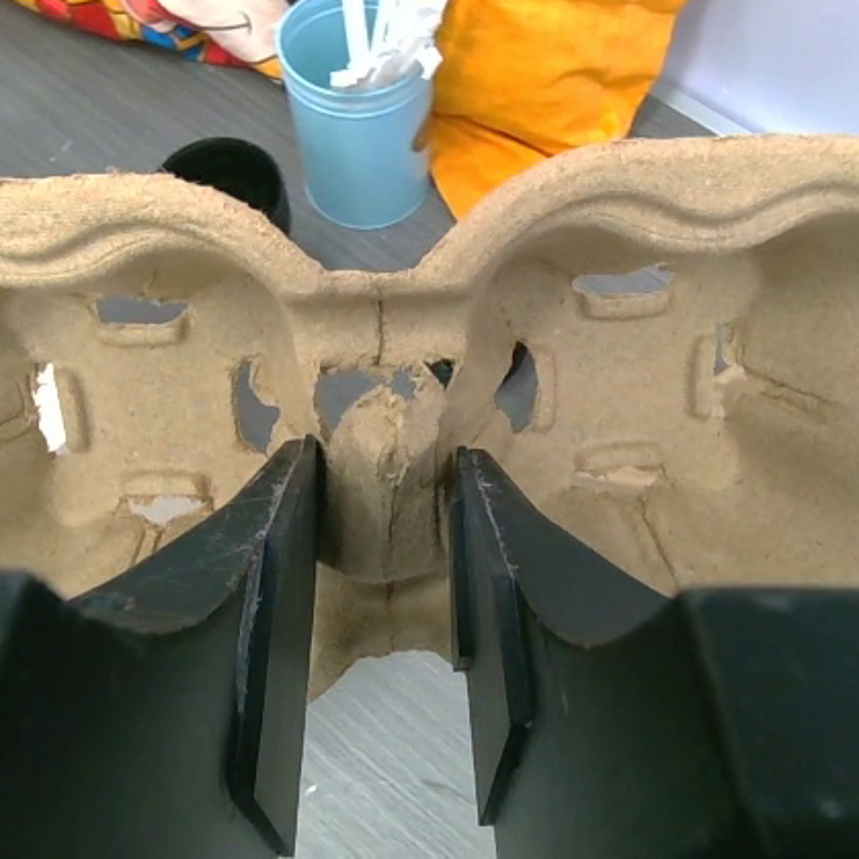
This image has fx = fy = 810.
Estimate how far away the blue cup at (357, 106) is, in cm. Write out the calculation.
Physical span: about 10.1 cm
Edge pixels: (293, 120), (432, 91)
Span in pixels = sqrt((432 - 293)^2 + (120 - 91)^2) = 142 px
Depth = focal length * physical span / span in pixels = 810 * 10.1 / 142 = 57.6 cm
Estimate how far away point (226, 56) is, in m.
0.720
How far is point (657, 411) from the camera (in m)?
0.175
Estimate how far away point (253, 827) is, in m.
0.081
